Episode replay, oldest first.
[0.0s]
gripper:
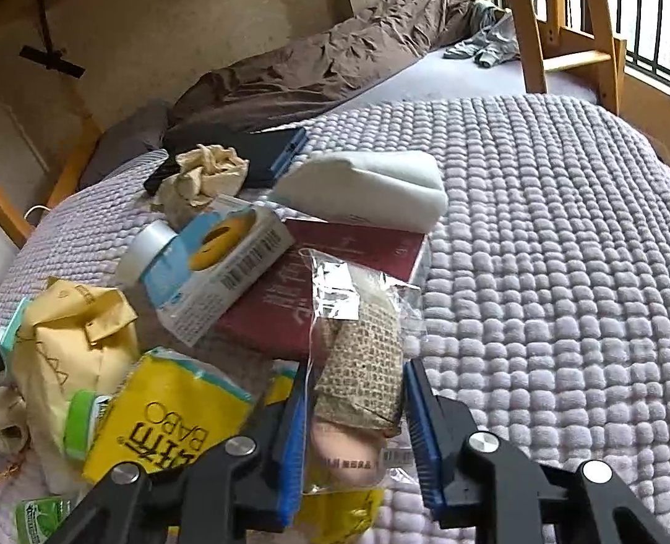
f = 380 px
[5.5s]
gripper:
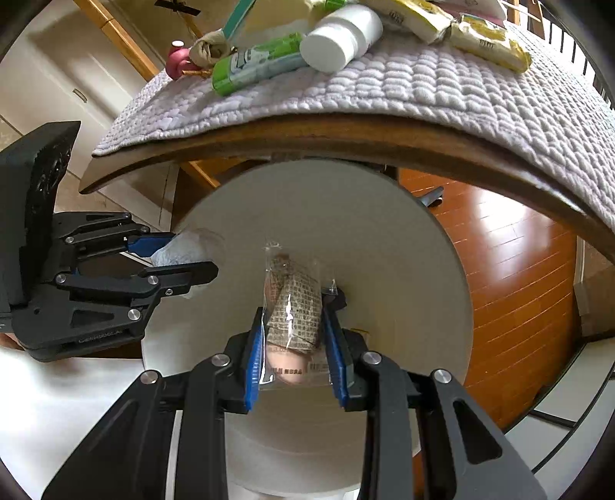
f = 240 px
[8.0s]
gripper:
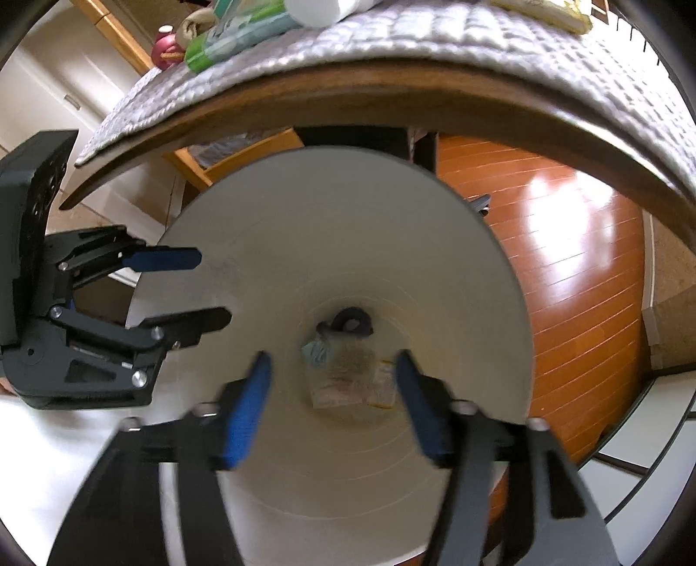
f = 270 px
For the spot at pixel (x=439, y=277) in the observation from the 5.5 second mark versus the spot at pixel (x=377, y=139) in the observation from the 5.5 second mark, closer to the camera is the spot at pixel (x=377, y=139) in the observation from the 5.5 second mark.
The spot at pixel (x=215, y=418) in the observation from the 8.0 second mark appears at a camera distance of 7.7 centimeters.
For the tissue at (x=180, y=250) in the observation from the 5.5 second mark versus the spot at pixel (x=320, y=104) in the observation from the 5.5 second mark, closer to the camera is the spot at pixel (x=320, y=104) in the observation from the 5.5 second mark.
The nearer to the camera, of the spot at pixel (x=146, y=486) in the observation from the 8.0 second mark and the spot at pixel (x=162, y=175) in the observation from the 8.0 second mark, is the spot at pixel (x=146, y=486) in the observation from the 8.0 second mark.
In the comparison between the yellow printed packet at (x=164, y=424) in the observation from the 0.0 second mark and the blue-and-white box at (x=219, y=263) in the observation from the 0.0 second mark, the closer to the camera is the yellow printed packet.
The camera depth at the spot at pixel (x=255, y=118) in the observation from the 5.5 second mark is 10.1 centimeters.
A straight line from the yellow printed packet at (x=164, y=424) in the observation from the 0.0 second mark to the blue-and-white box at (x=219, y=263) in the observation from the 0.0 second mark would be 8.0 centimeters long.
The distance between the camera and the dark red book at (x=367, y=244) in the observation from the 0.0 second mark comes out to 19.1 centimeters.
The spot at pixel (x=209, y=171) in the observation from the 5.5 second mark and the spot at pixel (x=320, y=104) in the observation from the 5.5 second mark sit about 109.7 centimeters from each other.
